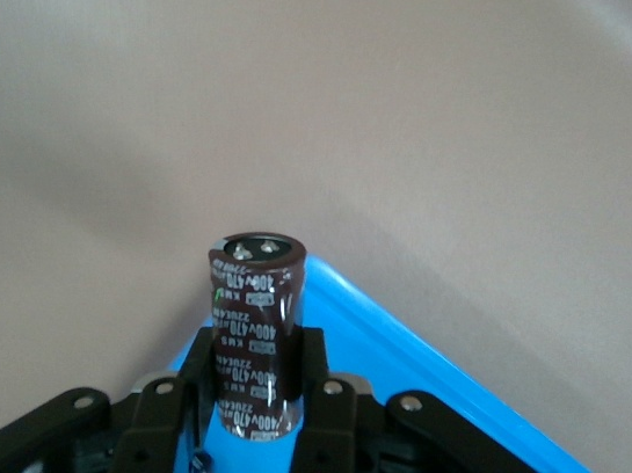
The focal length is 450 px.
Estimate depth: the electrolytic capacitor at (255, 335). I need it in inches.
~5.2 inches
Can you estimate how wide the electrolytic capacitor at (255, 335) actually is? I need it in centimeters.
~2.7 centimeters
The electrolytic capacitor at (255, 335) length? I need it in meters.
~0.065 meters
